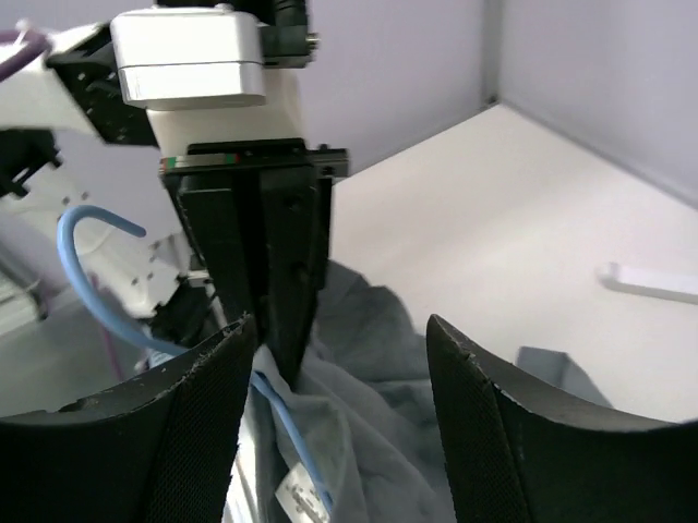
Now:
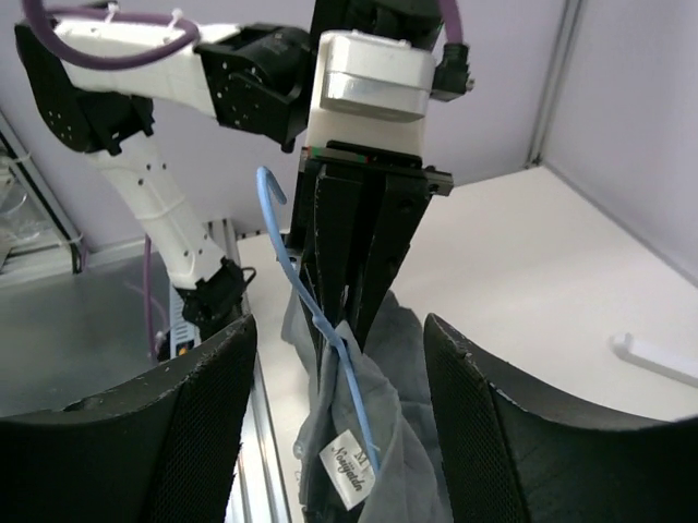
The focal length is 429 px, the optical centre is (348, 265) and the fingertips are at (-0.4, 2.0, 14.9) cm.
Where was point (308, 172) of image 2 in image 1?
[171, 189]
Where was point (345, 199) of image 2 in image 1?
[219, 211]
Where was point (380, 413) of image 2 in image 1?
[329, 436]
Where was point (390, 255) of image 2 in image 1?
[295, 261]
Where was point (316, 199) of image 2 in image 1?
[186, 220]
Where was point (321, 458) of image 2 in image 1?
[277, 498]
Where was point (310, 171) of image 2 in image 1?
[172, 188]
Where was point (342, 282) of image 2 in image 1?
[248, 304]
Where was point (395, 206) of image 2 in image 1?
[281, 205]
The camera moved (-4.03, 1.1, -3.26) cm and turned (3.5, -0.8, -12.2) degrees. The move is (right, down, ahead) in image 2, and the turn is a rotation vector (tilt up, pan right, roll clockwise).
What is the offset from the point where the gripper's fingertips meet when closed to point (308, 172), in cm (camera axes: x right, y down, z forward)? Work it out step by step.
In image 1: (171, 189)
Lens distortion: small
With the camera's turn undone = (171, 189) rotated by (-3.5, 0.8, 12.2) degrees = (197, 182)
Parallax in x = 197 - 308 = -111 px
Pixels from centre = 197 - 348 = -151 px
Depth = (focal length * move right - pixels from centre * move ahead) / parallax = (429 * (-4.03) - (-151) * (-3.26)) / (-111) = (-1728.87 - 492.26) / (-111) = -2221.13 / (-111) = 20.0 cm
Right of the camera = (x - centre x) * depth / focal length = (308 - 348) * 20.0 / 429 = -1.9 cm
Down from the camera = (y - centre y) * depth / focal length = (172 - 265) * 20.0 / 429 = -4.3 cm
Offset = (right, down, depth) - fingertips = (-1.9, -4.3, 20.0) - (-0.4, 2.0, 14.9) = (-1.5, -6.3, 5.1) cm
Would closing now pinch that exact spot? no
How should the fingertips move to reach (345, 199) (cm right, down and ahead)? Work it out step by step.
In image 1: (219, 211)
Lens distortion: small
With the camera's turn undone = (219, 211) rotated by (-3.5, 0.8, 12.2) degrees = (238, 212)
Parallax in x = 238 - 345 = -107 px
Pixels from centre = 238 - 348 = -110 px
Depth = (focal length * move right - pixels from centre * move ahead) / parallax = (429 * (-4.03) - (-110) * (-3.26)) / (-107) = (-1728.87 - 358.6) / (-107) = -2087.47 / (-107) = 19.5 cm
Right of the camera = (x - centre x) * depth / focal length = (345 - 348) * 19.5 / 429 = -0.1 cm
Down from the camera = (y - centre y) * depth / focal length = (199 - 265) * 19.5 / 429 = -3.0 cm
Offset = (right, down, depth) - fingertips = (-0.1, -3.0, 19.5) - (-0.4, 2.0, 14.9) = (0.3, -5.0, 4.6) cm
Would closing now pinch that exact spot? no
